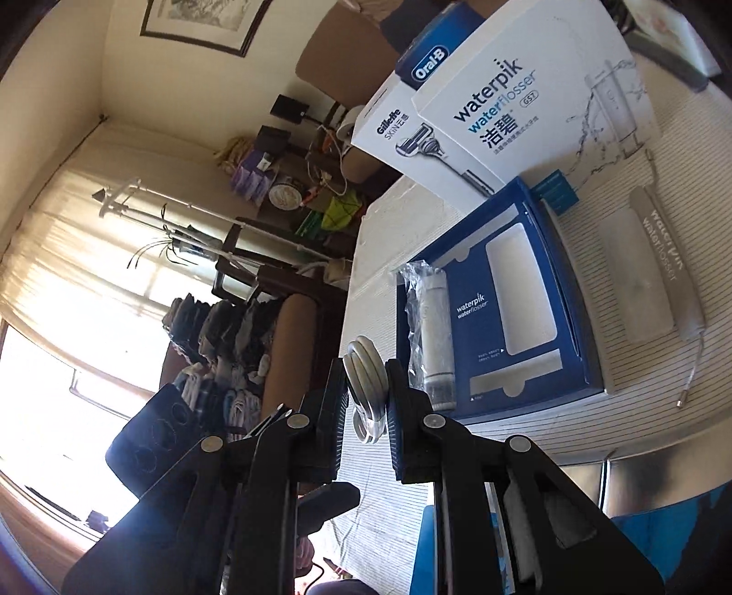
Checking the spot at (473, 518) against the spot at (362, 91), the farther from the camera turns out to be the spot at (362, 91).
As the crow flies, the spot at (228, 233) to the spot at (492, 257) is 153.3 centimeters.
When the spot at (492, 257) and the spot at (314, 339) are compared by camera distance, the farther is the spot at (314, 339).
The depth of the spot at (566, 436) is 17.8 centimeters.
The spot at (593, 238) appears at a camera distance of 21.1 centimeters.
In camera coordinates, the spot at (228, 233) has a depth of 145.6 centimeters.
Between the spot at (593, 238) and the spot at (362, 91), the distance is 160.6 centimeters.
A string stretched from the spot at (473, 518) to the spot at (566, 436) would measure 21.6 centimeters.
